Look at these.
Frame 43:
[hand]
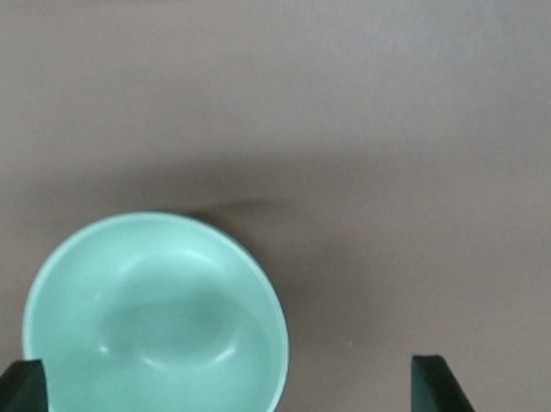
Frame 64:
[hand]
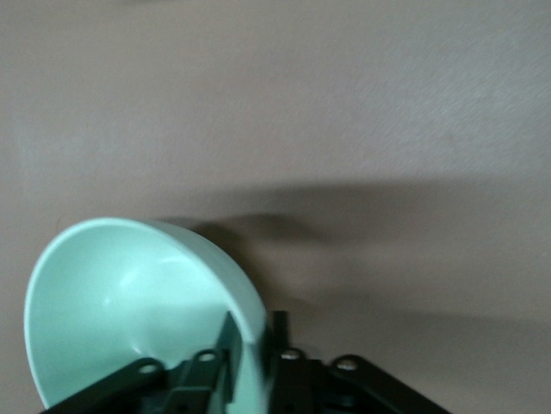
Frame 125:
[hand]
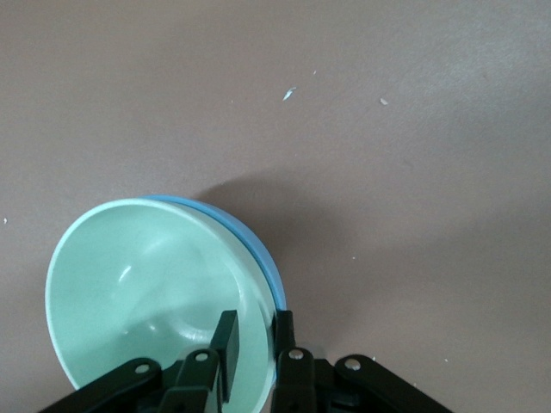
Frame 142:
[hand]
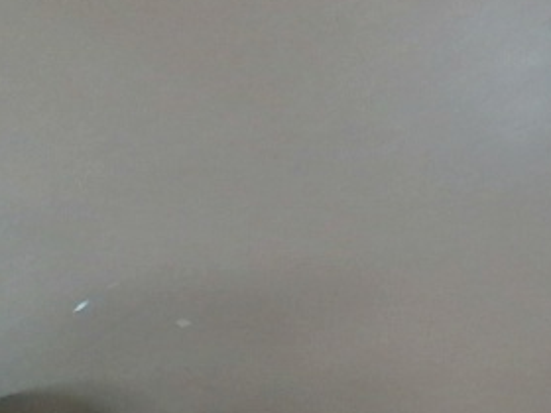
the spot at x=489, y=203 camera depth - 0.426m
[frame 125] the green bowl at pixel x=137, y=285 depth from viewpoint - 0.206m
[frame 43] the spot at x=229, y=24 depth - 0.332m
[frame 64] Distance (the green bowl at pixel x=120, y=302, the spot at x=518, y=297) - 0.201m
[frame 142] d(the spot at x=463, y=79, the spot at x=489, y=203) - 0.073m
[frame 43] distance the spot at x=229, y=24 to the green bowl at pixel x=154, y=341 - 0.184m
